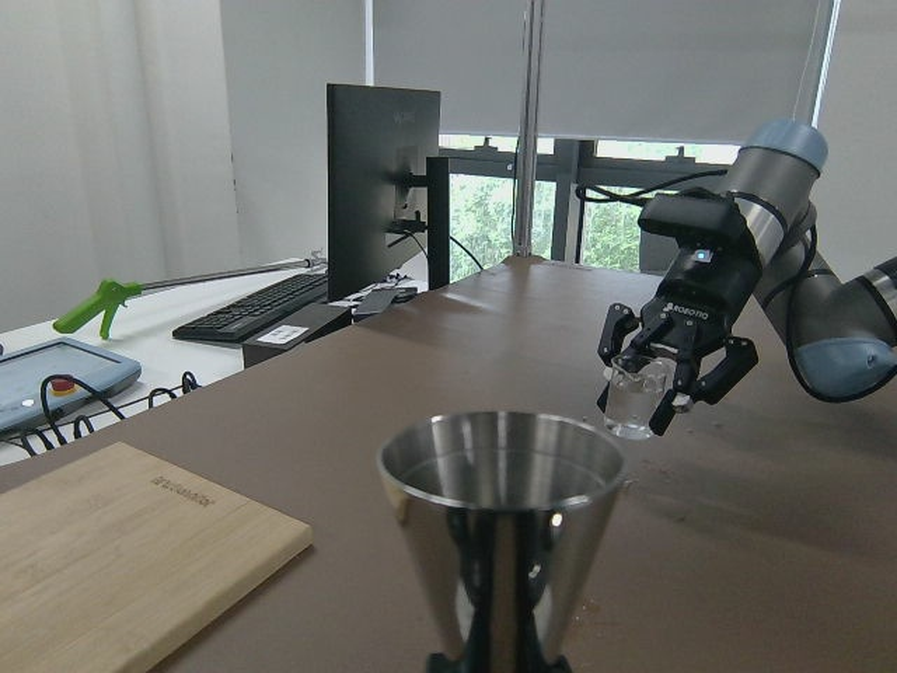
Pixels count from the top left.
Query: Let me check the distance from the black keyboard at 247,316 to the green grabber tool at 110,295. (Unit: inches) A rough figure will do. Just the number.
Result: 9
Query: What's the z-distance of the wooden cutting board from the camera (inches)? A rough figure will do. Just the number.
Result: 18
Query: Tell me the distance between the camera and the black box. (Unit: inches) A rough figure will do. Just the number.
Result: 44
